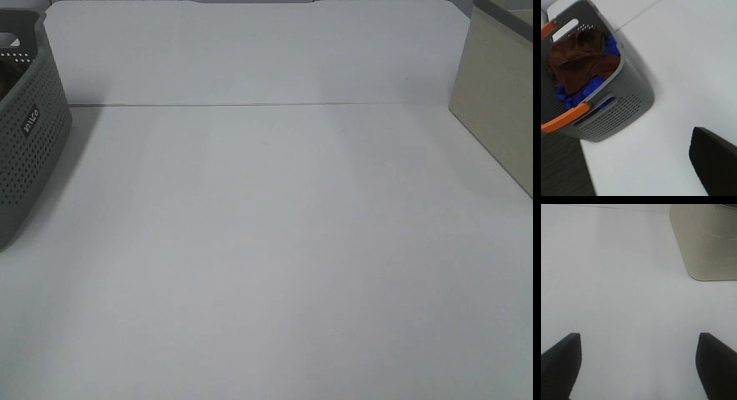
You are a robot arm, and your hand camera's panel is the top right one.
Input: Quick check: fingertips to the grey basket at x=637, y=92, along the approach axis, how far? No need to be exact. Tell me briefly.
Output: Approx. 0.32 metres.
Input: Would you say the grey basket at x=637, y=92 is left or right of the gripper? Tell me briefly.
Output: Hmm, right.
